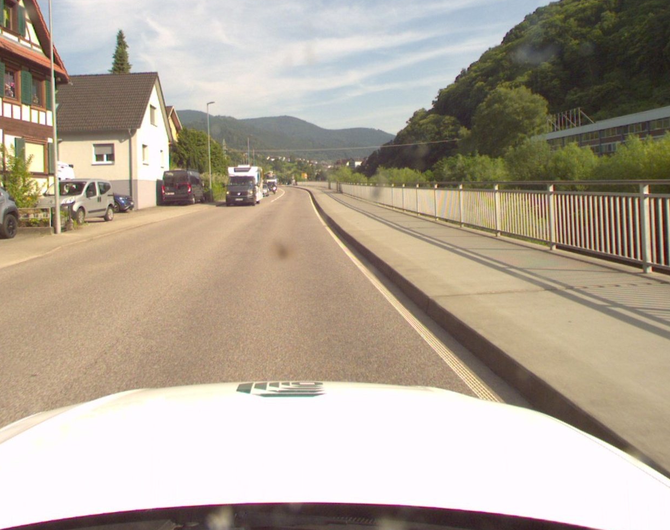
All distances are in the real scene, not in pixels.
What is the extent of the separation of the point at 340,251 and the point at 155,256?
4070 millimetres

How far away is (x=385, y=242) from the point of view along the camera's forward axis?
39.4 feet

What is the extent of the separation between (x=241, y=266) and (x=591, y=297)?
573cm

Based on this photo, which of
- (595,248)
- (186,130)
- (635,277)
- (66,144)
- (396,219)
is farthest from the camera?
(186,130)

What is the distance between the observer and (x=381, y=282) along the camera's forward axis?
8.37 m

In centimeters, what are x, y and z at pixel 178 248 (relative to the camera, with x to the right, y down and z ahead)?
(-385, -38, 1253)

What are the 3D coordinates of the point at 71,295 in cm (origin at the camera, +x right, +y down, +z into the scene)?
(-381, 44, 730)

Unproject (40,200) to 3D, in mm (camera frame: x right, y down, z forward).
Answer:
(-10366, -2167, 17265)

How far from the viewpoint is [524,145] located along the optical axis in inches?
2787

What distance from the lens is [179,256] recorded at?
1117 cm

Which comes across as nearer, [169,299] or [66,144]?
[169,299]

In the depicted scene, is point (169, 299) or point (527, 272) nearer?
point (169, 299)

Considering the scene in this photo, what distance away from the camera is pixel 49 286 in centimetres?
786

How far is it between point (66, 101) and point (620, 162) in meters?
46.6

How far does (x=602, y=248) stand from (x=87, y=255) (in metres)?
9.83

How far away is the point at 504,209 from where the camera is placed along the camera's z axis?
460 inches

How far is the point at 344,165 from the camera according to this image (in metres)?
60.7

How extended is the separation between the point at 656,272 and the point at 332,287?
14.0 ft

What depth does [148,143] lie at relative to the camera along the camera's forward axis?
108ft

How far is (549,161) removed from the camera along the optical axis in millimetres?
69677

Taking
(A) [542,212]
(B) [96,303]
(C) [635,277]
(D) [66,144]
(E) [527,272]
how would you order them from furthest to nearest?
(D) [66,144] > (A) [542,212] > (E) [527,272] > (C) [635,277] > (B) [96,303]

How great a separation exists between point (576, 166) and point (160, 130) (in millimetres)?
48847

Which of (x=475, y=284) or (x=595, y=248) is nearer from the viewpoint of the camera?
(x=475, y=284)
